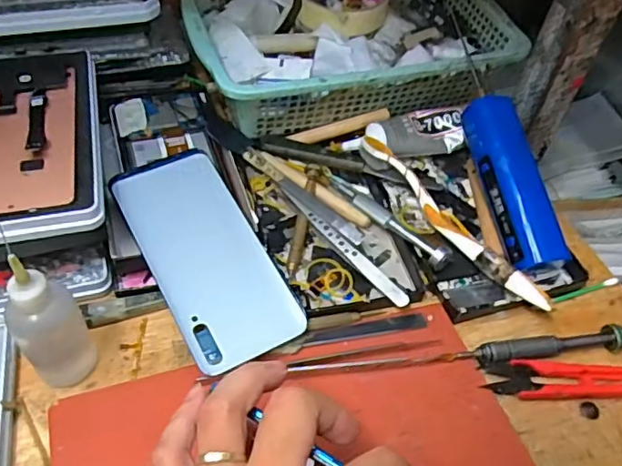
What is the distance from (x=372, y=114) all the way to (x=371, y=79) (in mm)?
40

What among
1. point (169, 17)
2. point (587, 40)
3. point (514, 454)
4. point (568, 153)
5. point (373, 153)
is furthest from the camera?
point (568, 153)

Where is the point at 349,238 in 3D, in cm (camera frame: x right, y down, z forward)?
(2.6, 0.4, 40.2)

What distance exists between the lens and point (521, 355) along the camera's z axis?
36.7 centimetres

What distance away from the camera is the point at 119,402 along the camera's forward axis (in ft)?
1.087

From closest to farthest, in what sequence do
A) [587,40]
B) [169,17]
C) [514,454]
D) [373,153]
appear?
1. [514,454]
2. [587,40]
3. [373,153]
4. [169,17]

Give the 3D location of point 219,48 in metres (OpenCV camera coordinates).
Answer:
(-0.072, -0.146, 0.451)

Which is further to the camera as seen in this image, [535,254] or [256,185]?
[256,185]

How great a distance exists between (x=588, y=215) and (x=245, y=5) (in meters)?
0.385

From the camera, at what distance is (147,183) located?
39.0cm

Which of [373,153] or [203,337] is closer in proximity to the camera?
[203,337]

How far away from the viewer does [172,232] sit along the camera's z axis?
1.236 ft

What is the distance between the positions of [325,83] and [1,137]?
228 mm

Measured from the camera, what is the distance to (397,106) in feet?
1.582

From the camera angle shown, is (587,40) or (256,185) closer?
(587,40)

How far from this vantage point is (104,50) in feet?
1.465

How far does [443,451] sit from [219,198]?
0.211 metres

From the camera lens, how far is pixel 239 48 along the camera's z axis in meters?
0.449

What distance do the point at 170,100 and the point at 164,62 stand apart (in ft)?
0.144

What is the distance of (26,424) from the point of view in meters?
0.318

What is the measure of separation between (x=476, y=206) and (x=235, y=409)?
11.00 inches

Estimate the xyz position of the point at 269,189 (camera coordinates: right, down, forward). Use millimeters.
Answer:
(-33, -34, 447)

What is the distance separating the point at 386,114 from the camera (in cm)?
47.5
